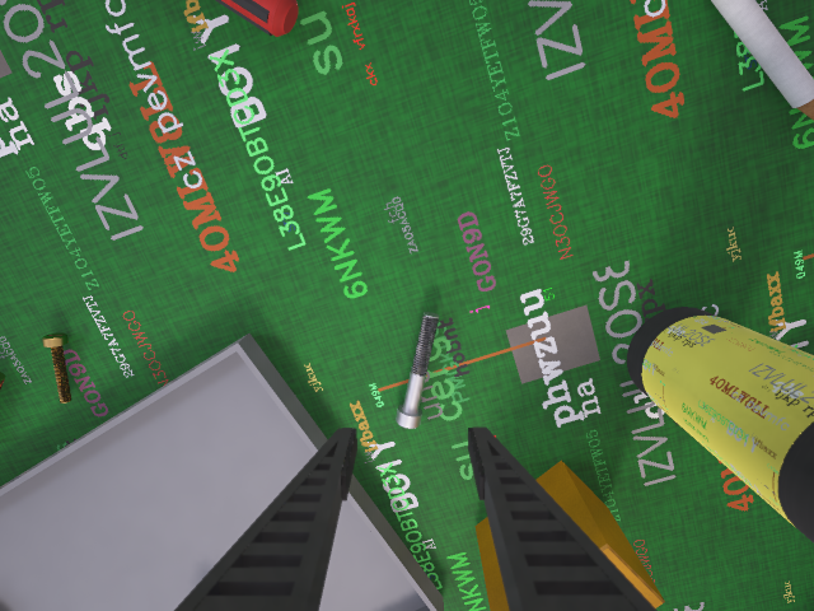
Question: Is 5.8 cm more than the distance from the fingertips to the bolt @ <417, 373>? Reply YES or NO.
Answer: NO.

Question: how far is the pen away from the gripper tips
Reply in plain English.
Answer: Measured at the fingertips, my distance to the pen is 20.1 cm.

Question: would 5 cm of forward travel leave the gripper short of the tray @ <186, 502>
Reply YES or NO.
Answer: YES.

Question: How far must I translate sideways so my jaws align with the bolt @ <59, 363>? Reply in plain English.
Answer: Centering the tool tip on the bolt @ <59, 363> calls for a sideways translation of 17.0 cm to the left.

Question: the move, not forward, that aims the claw at the tray? Reply in plain English.
Answer: Before approaching the tray, the arm must first move 12.0 cm to the left and 8.9 cm down.

Question: How far in the gripper's pointing direction does the bolt @ <59, 363> lie beyond the fingertips? Reply in plain English.
Answer: Moving straight along its axis, the tool tip reaches the level of the bolt @ <59, 363> after 8.1 cm.

Question: Along the approach direction, how far must the gripper still advance to reach the spot at <532, 317>? Reply in plain English.
Answer: For the fingertips to be even with the spot at <532, 317>, the arm must advance 8.5 cm.

Question: Relative to the gripper, how far over to the left or right is the spot at <532, 317>? Reply in plain English.
Answer: Lining my fingers up with the spot at <532, 317> takes a sideways move of 5.7 cm to the right.

